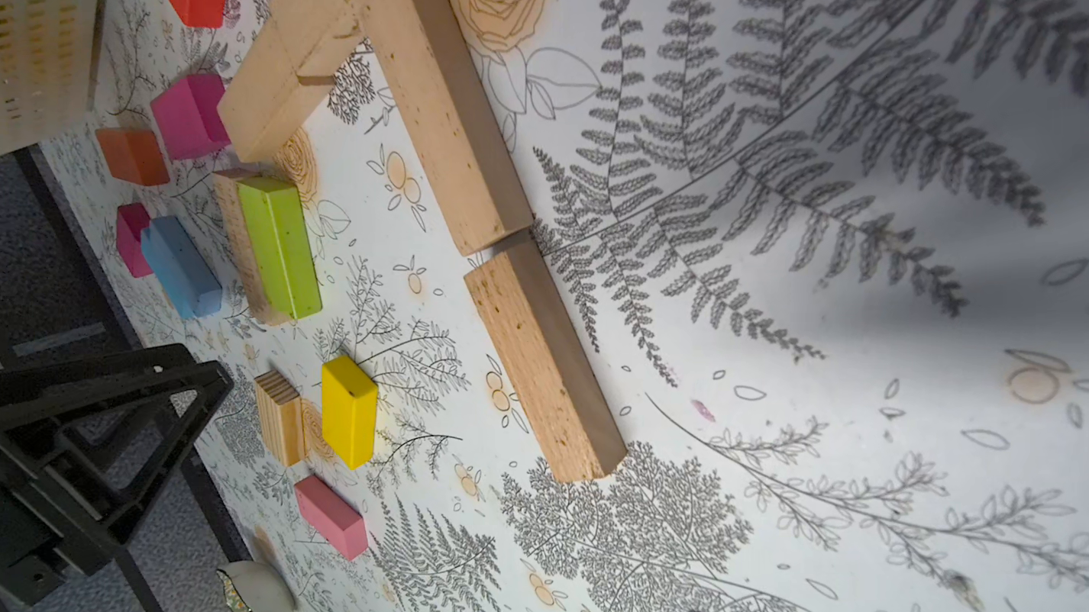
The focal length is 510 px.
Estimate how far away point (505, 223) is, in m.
0.156
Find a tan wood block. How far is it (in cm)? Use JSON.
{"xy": [512, 288], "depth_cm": 16.2}
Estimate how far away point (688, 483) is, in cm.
16.7
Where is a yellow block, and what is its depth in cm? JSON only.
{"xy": [350, 394], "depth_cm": 25.9}
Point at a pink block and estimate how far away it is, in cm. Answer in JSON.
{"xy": [186, 107], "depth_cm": 25.1}
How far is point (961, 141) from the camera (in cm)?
9.7
